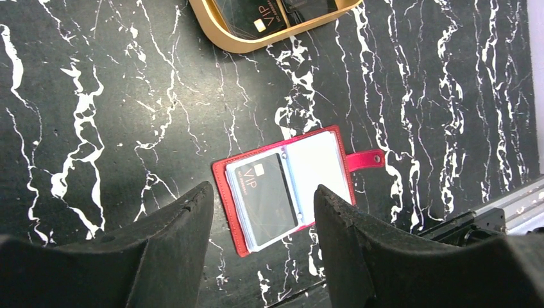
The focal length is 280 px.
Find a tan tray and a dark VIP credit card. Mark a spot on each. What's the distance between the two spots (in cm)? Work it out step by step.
Tan tray: at (237, 45), depth ≈ 25.3 cm
Dark VIP credit card: at (254, 18), depth ≈ 27.2 cm
Gap across the image ≈ 3.7 cm
Depth gap = 27.2 − 25.3 = 1.9 cm
Straight-line distance = √(gap across the image² + depth gap²) = √(3.7² + 1.9²) = 4.2 cm
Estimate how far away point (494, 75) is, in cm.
46.6
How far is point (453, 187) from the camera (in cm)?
43.2
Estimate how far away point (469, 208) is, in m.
0.45
